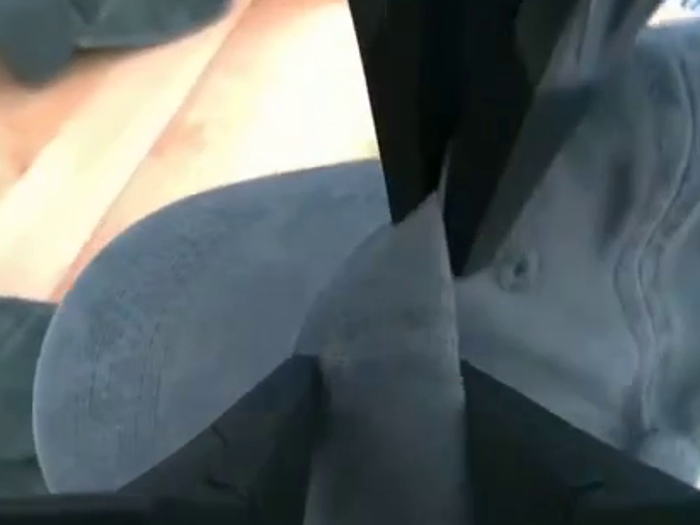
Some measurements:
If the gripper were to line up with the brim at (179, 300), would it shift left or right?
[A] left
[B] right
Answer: A
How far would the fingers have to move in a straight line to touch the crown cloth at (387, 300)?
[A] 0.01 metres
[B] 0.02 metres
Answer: B
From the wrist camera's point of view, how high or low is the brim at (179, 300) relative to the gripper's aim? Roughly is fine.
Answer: 0.01 metres up.
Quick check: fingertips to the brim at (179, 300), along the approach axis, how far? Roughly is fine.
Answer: 0.02 metres.
